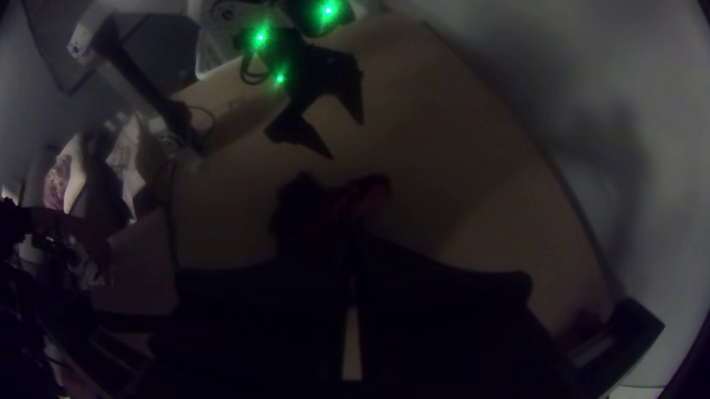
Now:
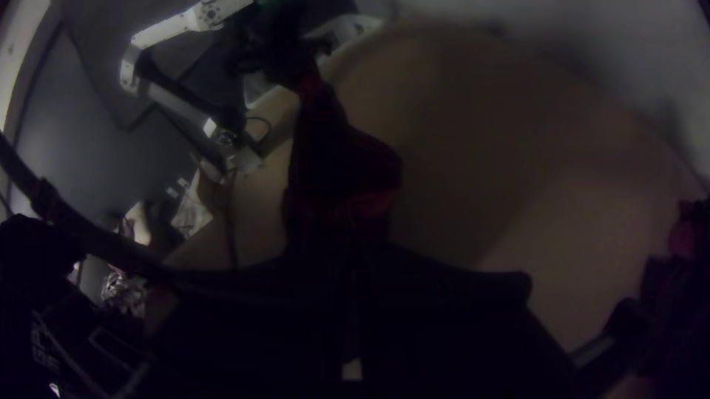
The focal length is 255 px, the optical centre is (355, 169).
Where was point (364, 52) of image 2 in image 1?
[334, 45]
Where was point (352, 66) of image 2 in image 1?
hidden
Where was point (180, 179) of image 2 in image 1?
[120, 112]
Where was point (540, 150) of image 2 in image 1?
[475, 238]
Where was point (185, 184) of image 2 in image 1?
[124, 117]
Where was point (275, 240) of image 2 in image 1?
[216, 259]
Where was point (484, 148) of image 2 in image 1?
[424, 223]
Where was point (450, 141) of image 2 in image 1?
[395, 204]
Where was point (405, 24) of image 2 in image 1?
[389, 22]
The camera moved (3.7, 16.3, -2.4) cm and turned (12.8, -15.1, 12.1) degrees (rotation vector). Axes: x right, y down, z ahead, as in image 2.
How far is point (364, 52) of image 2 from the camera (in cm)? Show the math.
Match in image 1: (334, 45)
Lens distortion: too large to triangulate
Estimated depth ≈ 69.1 cm
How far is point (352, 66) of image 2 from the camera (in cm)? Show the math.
Match in image 1: hidden, so can't triangulate
Estimated depth ≈ 65.8 cm
